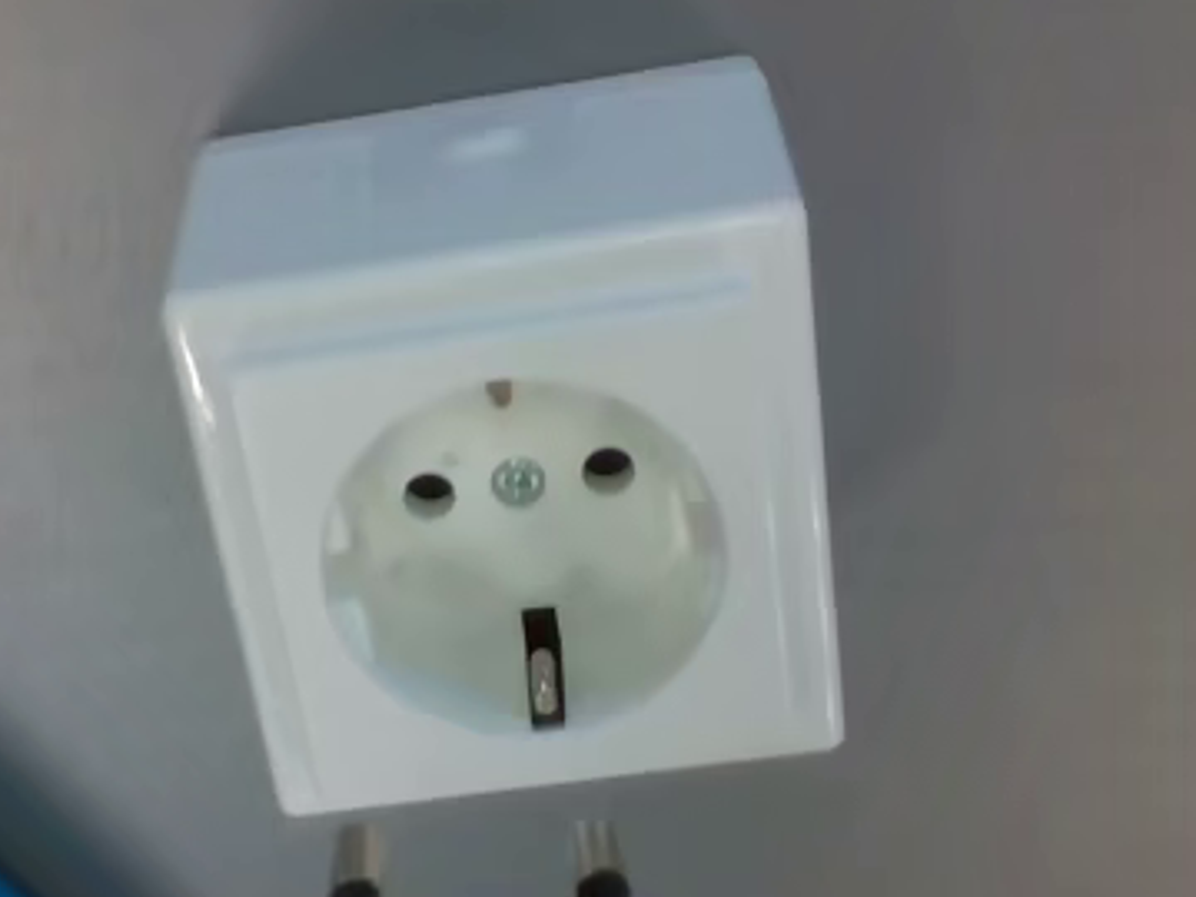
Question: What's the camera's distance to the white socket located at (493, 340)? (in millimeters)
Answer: It's about 186 mm away.

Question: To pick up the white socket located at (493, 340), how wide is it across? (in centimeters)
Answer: 5.9 cm or so.

